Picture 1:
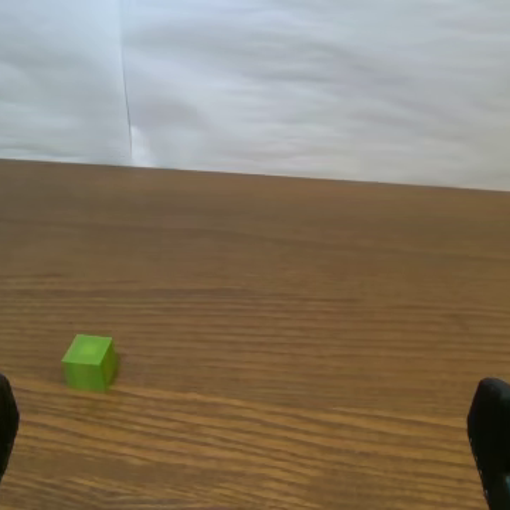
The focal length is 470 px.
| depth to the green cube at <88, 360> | 308 mm |
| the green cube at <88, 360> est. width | 36 mm |
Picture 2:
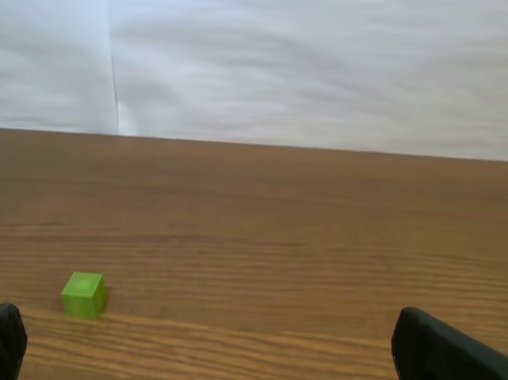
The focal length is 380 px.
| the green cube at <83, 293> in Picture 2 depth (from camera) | 308 mm |
